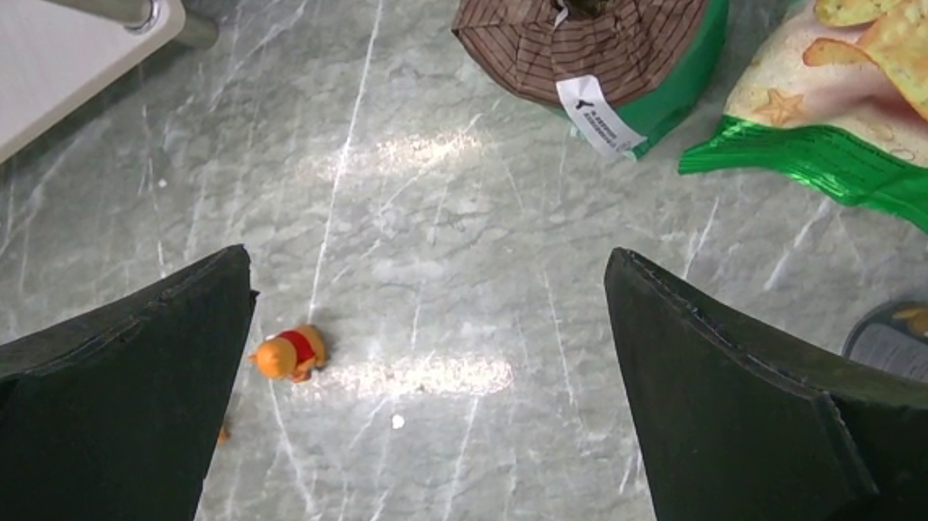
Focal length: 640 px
Which way is the green snack bag located at (x=844, y=106), left or right of the gripper jaws? right
fingertips to the green snack bag located at (x=844, y=106), forward component along the gripper's pointing direction only, in cm? Just the number. 12.6
